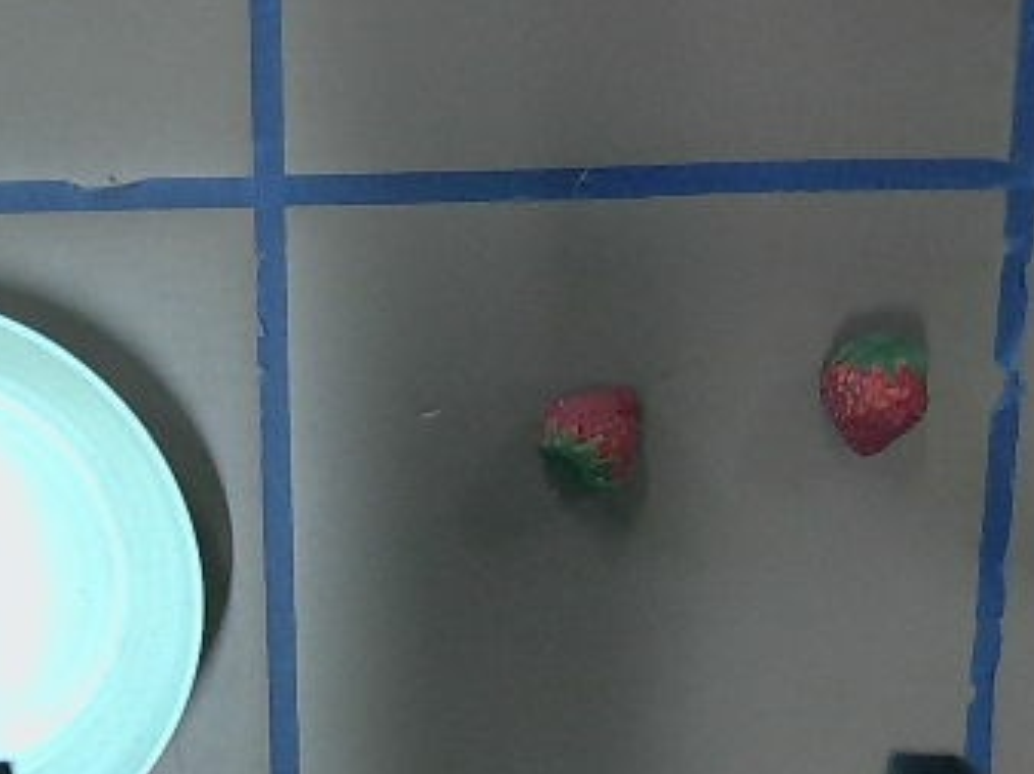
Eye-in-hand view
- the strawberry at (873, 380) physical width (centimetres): 3.0
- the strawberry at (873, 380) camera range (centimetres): 43.6
